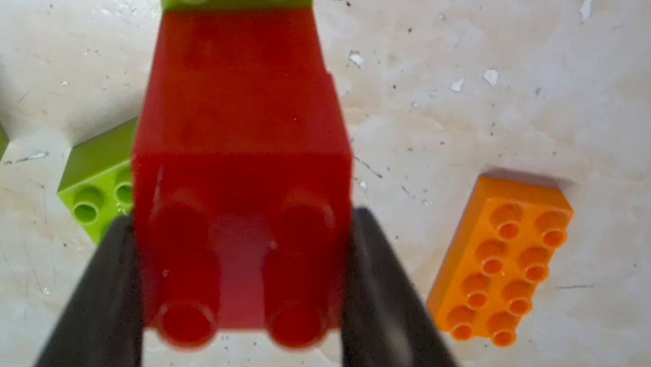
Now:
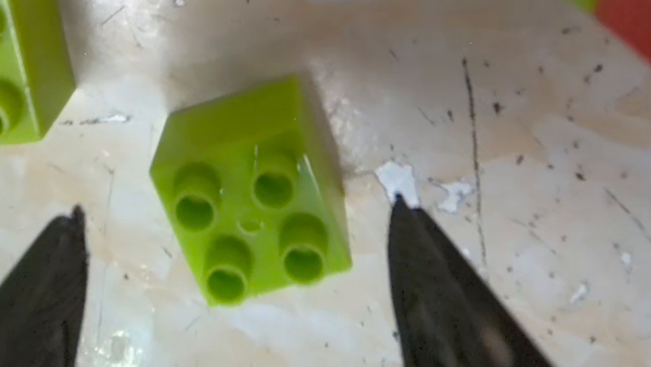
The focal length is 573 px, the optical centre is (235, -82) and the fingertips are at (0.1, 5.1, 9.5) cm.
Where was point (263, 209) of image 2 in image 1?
[123, 205]
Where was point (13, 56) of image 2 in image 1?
out of view
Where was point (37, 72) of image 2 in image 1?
out of view
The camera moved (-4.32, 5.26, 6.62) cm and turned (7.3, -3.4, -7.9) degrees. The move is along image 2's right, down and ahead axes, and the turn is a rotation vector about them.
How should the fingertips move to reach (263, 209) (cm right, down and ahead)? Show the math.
Same point in image 1: (123, 205)
Lens distortion: small
Corrected for the turn = (123, 205) rotated by (-7.3, 3.4, 7.9) degrees = (105, 281)
Disparity in x = 105 - 263 = -158 px
Pixels from centre = 105 - 235 = -130 px
Depth = (focal length × move right - pixels from centre × move ahead) / disparity = (573 × (-4.32) - (-130) × 6.62) / (-158) = (-2475.36 - (-860.6)) / (-158) = -1614.76 / (-158) = 10.2 cm
Right of the camera ≈ 0.5 cm
Down from the camera ≈ 4.9 cm
From the fingertips = (right, down, depth) - fingertips = (0.5, 4.9, 10.2) - (0.1, 5.1, 9.5) = (0.4, -0.2, 0.7) cm
Is that point where the fingertips would close? maybe
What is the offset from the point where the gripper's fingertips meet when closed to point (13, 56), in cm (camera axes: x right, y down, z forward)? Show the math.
Same point in image 1: out of view, so can't triangulate
Depth ≈ 11.0 cm
Right of the camera ≈ -4.3 cm
Down from the camera ≈ 2.5 cm
From the fingertips = (right, down, depth) - fingertips = (-4.3, 2.5, 11.0) - (0.1, 5.1, 9.5) = (-4.4, -2.6, 1.5) cm
Is that point where the fingertips would close? no
